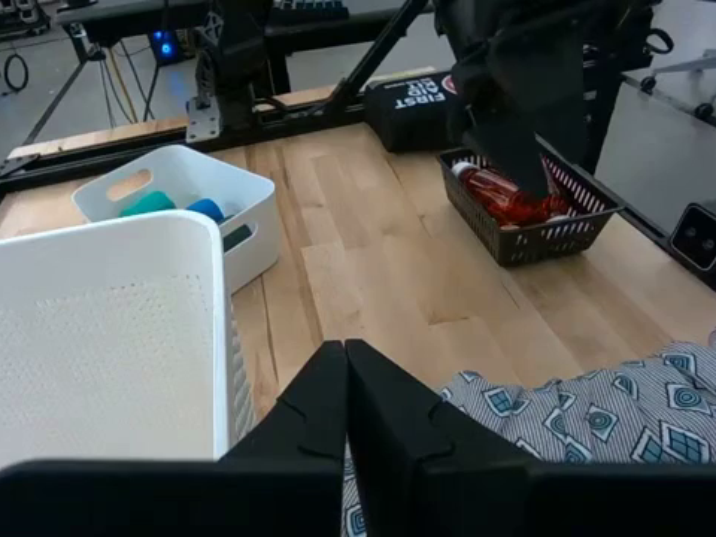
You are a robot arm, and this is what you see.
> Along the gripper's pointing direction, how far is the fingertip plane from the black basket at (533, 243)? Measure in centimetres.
I'd say 31.5cm.
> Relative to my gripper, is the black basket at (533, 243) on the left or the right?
Right, judging by the image.
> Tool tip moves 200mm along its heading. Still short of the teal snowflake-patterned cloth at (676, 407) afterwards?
nope
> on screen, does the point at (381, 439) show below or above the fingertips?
In the image, the point at (381, 439) is below the fingertips.
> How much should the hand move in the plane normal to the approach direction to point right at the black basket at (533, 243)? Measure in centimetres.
It's 19.5cm to the right and 6.6cm down.
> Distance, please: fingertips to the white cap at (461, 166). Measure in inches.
About 17.3in from the white cap at (461, 166).
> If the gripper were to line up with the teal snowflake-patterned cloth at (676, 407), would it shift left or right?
I'd say right.
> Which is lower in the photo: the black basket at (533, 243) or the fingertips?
In the photo, the fingertips appear lower than the black basket at (533, 243).
